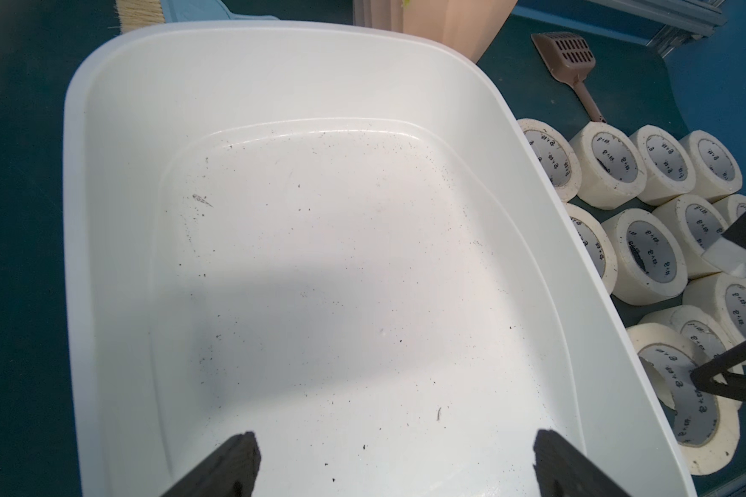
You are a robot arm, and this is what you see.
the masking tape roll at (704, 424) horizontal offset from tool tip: right: 12.6 in
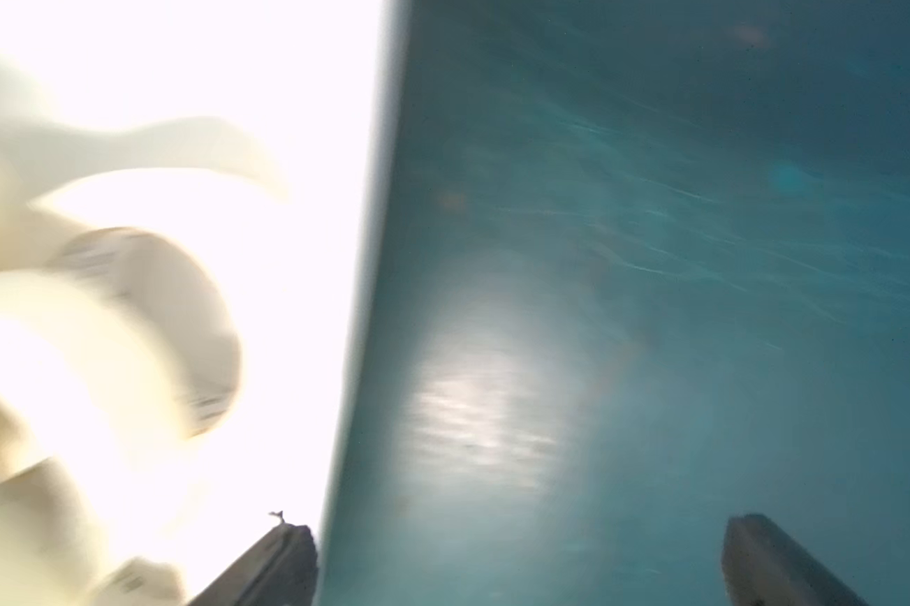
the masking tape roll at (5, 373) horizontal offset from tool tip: left: 5.9 in
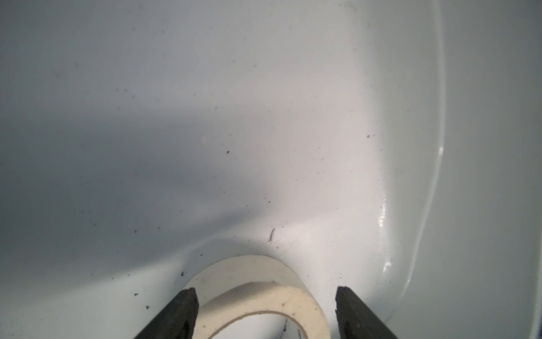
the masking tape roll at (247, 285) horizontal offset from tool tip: left: 0.5 in
